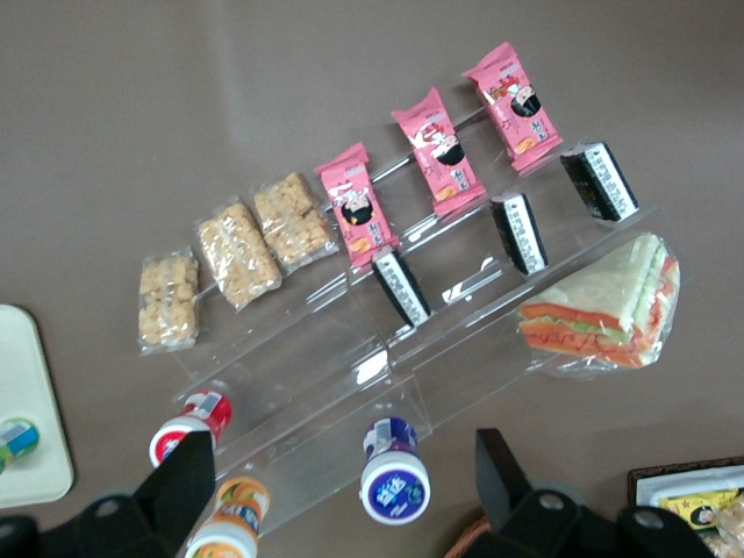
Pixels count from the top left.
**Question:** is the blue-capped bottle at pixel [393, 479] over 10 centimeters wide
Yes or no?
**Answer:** no

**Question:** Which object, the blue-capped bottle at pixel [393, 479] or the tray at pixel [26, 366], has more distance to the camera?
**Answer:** the tray

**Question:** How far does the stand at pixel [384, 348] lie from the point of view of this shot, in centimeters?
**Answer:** ~57.1 centimeters

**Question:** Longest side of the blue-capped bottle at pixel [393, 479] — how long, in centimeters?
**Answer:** ~9.4 centimeters

